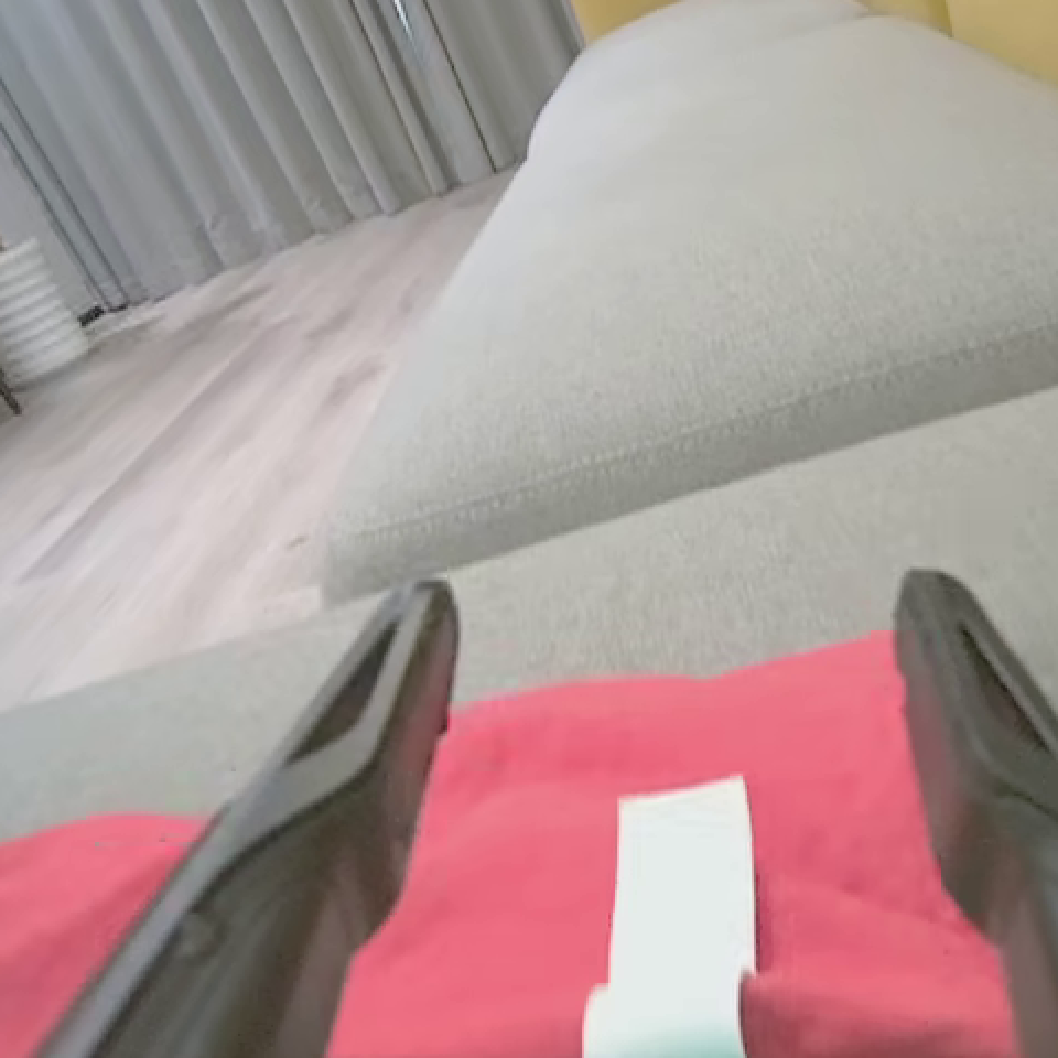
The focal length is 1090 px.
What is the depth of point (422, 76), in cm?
344.4
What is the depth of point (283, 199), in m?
3.641
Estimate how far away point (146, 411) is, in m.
2.393
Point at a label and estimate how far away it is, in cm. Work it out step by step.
Position in the image: (675, 898)
Edge pixels: (610, 948), (757, 946)
Size in the image = sqrt((757 - 610)^2 + (948 - 946)^2) = 147 px
True size ≈ 2.5 cm
Depth = focal length * true size / size in the image = 1090 * 2.5 / 147 = 18.5 cm
